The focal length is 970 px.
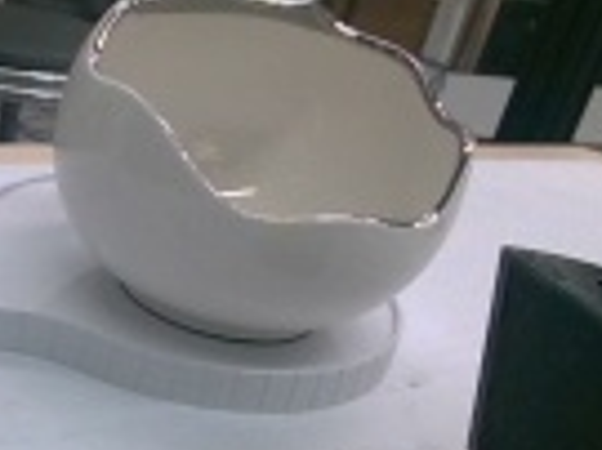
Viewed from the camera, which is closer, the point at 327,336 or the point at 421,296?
the point at 327,336

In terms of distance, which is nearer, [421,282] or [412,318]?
[412,318]

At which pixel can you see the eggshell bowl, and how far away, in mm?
[265,167], 389 mm

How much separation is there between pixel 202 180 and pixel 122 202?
0.031 m

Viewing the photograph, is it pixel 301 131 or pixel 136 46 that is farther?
pixel 301 131

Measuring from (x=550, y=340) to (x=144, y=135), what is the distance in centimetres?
20.2

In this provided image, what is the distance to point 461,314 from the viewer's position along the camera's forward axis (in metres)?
0.445

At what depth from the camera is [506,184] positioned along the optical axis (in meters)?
0.661

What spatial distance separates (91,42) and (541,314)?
0.242 m

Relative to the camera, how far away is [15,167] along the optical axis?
0.444 m

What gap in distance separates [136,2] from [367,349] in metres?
0.146

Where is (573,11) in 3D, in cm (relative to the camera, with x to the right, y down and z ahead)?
(37.7, -30.8, 157.9)

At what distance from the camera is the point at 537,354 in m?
0.103

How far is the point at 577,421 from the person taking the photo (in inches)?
3.80

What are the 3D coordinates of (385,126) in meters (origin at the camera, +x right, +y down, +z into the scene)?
(0.028, -0.035, 0.374)

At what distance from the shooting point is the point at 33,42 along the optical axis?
1.206 meters

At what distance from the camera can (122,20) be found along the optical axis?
1.090 ft

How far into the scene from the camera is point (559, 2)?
1604 millimetres
